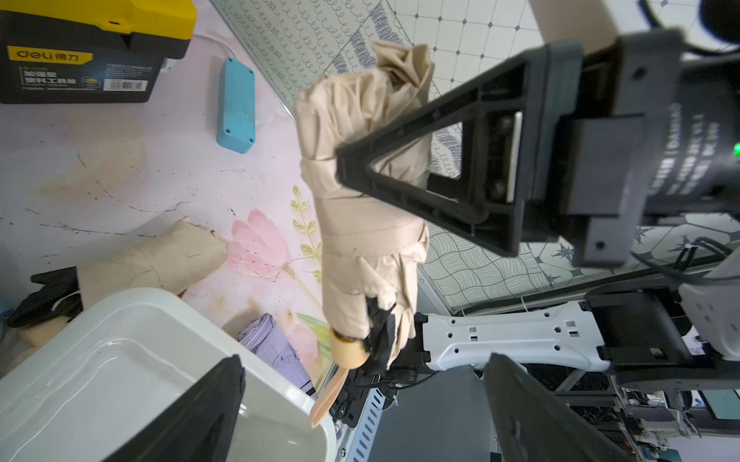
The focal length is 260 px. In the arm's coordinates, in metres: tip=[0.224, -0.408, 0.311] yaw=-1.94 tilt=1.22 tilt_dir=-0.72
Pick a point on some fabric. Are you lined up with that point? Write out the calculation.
Fabric: pixel (168, 263)
Spot straight below the gripper: (175, 402)
Offset right in the image: about -0.059 m
Offset up in the image: about 0.110 m
Image right, in the arm's axes = (cos(yaw), sin(yaw)) = (cos(-1.94), sin(-1.94)) = (-0.361, -0.933)
Image up, in the arm's axes = (-sin(yaw), cos(yaw)) = (0.933, -0.361)
Move = offset right * image right + offset up * image up = -0.059 * (-0.361, -0.933) + 0.110 * (0.933, -0.361) = (0.124, 0.015) m
Target = tip + move = (0.224, -0.408) + (0.124, 0.015) = (0.348, -0.393) m
Distance to move = sqrt(0.124^2 + 0.015^2) = 0.125 m
Lined up (within 0.02 m)? 0.125 >= 0.02, so no
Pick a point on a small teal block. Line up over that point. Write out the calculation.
Small teal block: pixel (235, 133)
Spot straight below the gripper: (175, 402)
Offset right in the image: about -0.048 m (measured parallel to the ground, though from here the point appears right of the landing spot)
Offset up in the image: about 0.333 m
Image right, in the arm's axes = (cos(yaw), sin(yaw)) = (cos(-1.94), sin(-1.94)) = (-0.361, -0.933)
Image up, in the arm's axes = (-sin(yaw), cos(yaw)) = (0.933, -0.361)
Move = offset right * image right + offset up * image up = -0.048 * (-0.361, -0.933) + 0.333 * (0.933, -0.361) = (0.328, -0.075) m
Target = tip + move = (0.224, -0.408) + (0.328, -0.075) = (0.552, -0.483) m
Distance to move = sqrt(0.328^2 + (-0.075)^2) = 0.336 m
Lined up already (within 0.02 m)? 0.336 >= 0.02, so no
